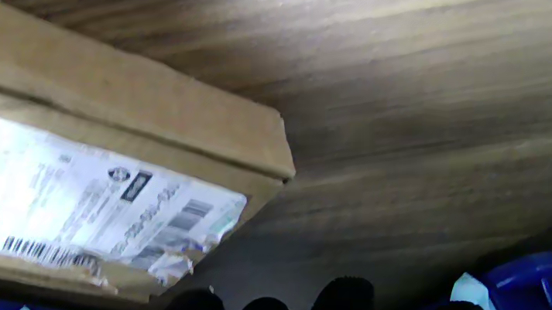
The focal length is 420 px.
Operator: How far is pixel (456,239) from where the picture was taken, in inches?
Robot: roughly 10.4 in
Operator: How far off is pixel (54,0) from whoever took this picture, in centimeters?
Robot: roughly 11.2 cm
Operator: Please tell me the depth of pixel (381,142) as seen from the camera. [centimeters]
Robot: roughly 18.7 cm
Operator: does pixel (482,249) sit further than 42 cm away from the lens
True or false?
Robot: false
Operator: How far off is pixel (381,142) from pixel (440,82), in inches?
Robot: roughly 1.3 in
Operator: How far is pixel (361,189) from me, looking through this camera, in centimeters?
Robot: roughly 20.9 cm
